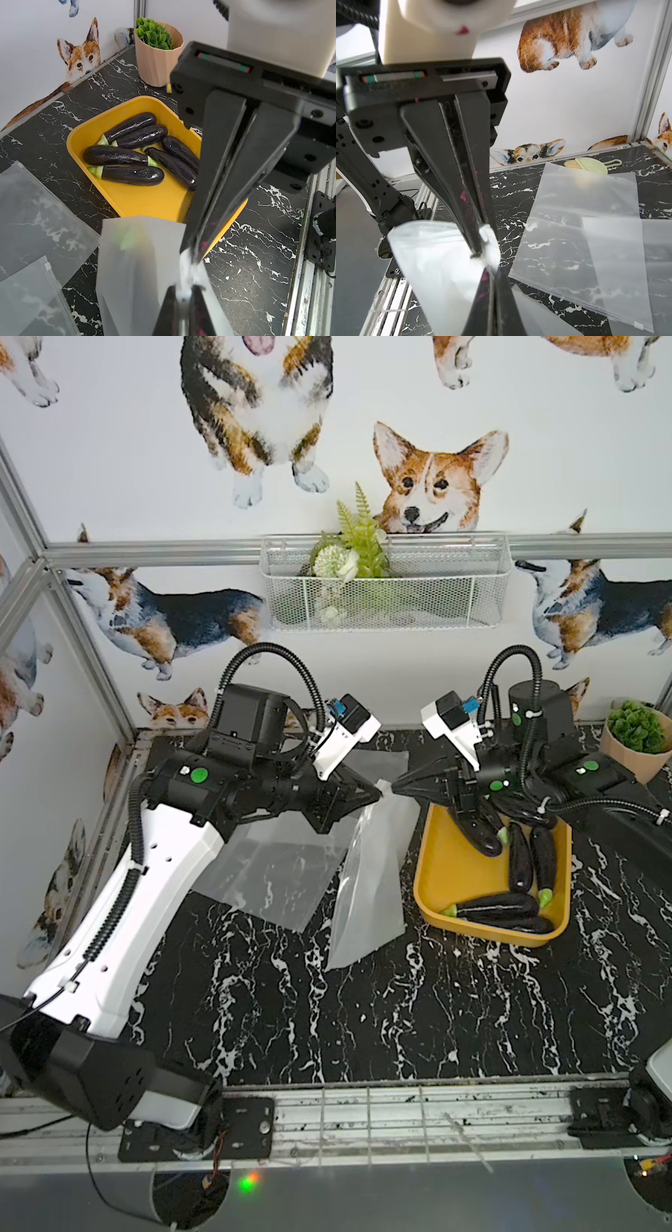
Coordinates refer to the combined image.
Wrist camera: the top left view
Input: Compute the distance along the gripper's forward axis from the finger tips to the yellow tray located at (151, 198). Report lengths in cm.
Output: approx. 32.9 centimeters
Input: How far do I need to slide sideways to line up with the yellow tray located at (151, 198)? Report lengths in cm.
Output: left: 7.2 centimeters
